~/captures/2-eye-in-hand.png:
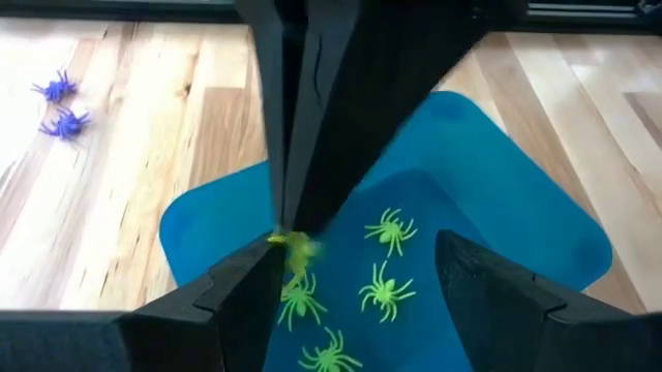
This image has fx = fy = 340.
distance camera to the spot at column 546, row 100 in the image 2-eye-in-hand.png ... 305 millimetres
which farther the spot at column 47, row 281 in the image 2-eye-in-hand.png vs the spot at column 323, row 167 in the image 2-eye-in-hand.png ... the spot at column 47, row 281 in the image 2-eye-in-hand.png
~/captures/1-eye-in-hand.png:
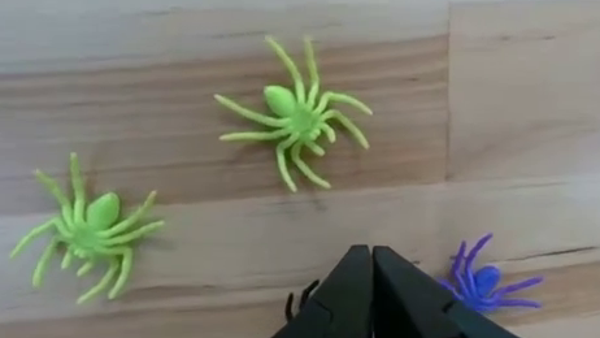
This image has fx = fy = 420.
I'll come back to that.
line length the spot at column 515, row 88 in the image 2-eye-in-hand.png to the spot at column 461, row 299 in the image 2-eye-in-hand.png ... 289 millimetres
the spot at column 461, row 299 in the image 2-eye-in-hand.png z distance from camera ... 88 millimetres
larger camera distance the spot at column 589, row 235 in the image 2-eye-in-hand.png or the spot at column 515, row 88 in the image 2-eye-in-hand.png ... the spot at column 515, row 88 in the image 2-eye-in-hand.png
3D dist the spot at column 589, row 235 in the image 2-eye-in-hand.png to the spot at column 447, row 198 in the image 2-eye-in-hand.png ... 90 millimetres
